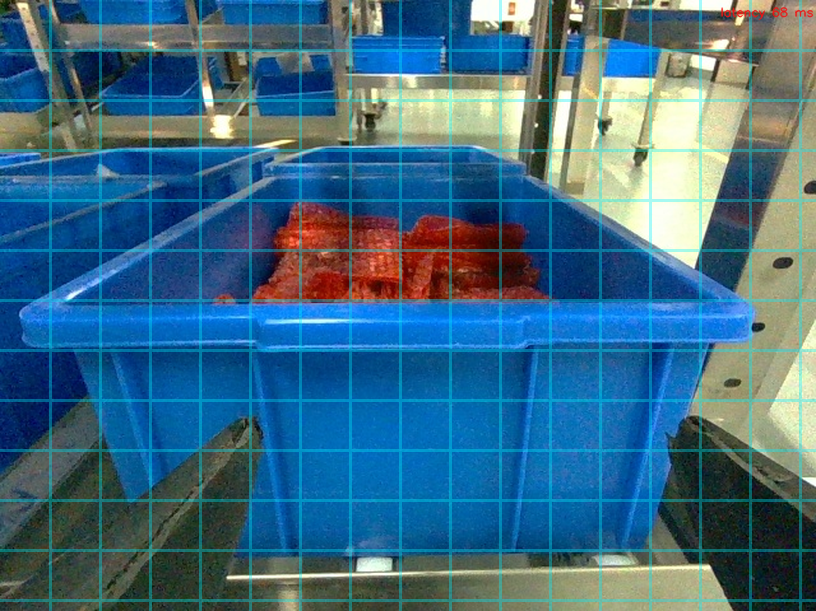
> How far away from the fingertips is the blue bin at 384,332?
Approximately 13.0 cm
